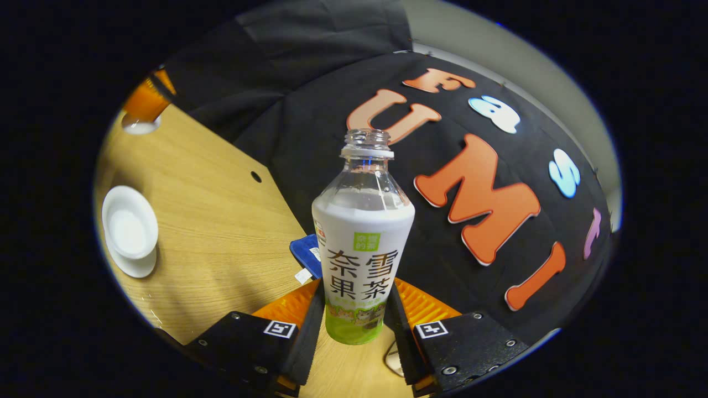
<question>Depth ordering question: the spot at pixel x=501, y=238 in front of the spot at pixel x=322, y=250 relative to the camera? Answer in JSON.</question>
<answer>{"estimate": false}</answer>
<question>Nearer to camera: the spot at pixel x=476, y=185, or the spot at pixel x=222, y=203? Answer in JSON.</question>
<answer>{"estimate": "spot at pixel x=222, y=203"}</answer>
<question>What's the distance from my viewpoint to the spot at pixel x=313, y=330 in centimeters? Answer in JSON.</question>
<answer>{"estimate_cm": 7.5}</answer>
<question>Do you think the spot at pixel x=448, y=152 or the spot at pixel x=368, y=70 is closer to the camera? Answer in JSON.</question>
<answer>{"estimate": "spot at pixel x=448, y=152"}</answer>
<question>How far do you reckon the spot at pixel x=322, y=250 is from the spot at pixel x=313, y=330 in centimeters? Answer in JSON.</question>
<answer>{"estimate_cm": 5.7}</answer>
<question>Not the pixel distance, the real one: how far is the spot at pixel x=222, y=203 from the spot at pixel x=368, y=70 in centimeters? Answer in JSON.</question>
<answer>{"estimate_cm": 88.4}</answer>
